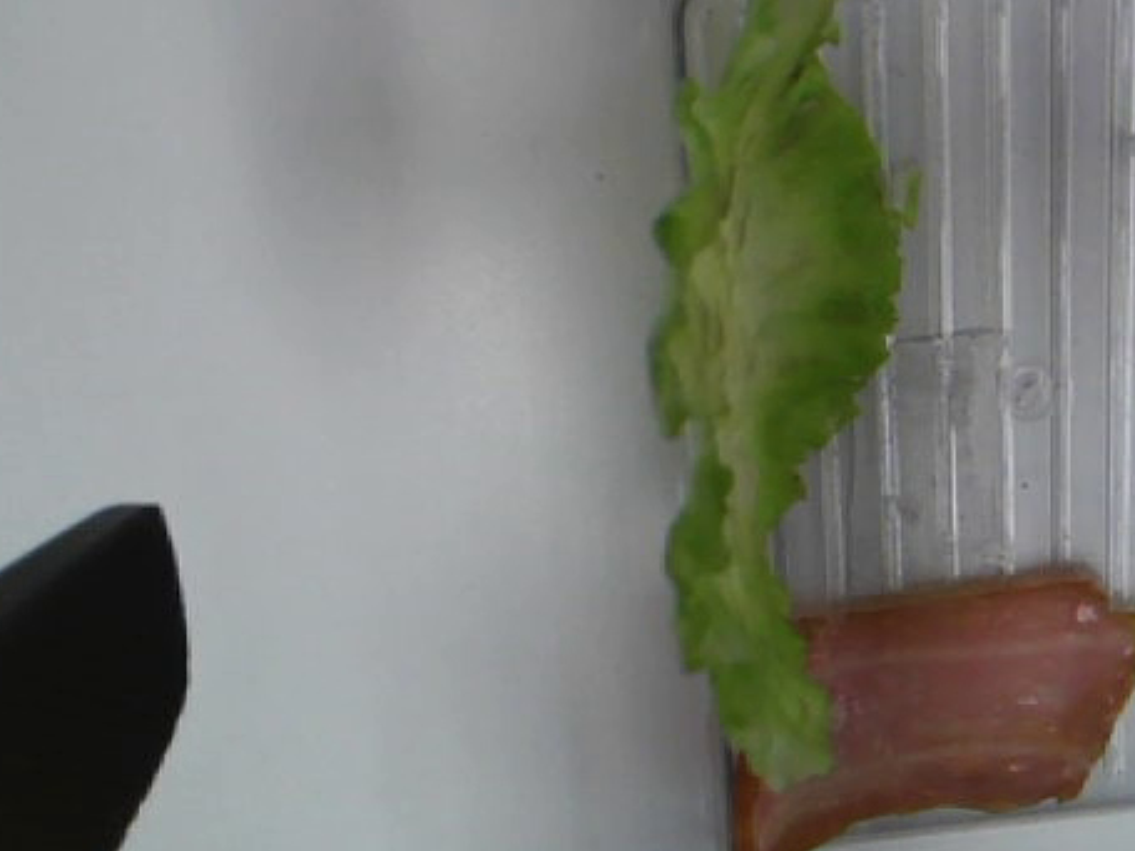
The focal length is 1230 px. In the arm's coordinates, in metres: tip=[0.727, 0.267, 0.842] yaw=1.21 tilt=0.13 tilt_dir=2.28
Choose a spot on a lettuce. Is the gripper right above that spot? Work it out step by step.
Lettuce: pixel (782, 235)
Going straight down, the gripper lands at: (627, 288)
Offset right in the image ~ 0.026 m
Offset up in the image ~ 0.013 m
Image right, in the arm's axes = (cos(yaw), sin(yaw)) = (cos(1.21), sin(1.21)) = (0.353, 0.936)
Image up, in the arm's axes = (-sin(yaw), cos(yaw)) = (-0.936, 0.353)
Move = offset right * image right + offset up * image up = 0.026 * (0.353, 0.936) + 0.013 * (-0.936, 0.353) = (-0.003, 0.029) m
Target = tip + move = (0.727, 0.267) + (-0.003, 0.029) = (0.724, 0.296) m
Length of the move = sqrt((-0.003)**2 + 0.029**2) = 0.029 m
Lined up (within 0.02 m)? 0.029 >= 0.02, so no
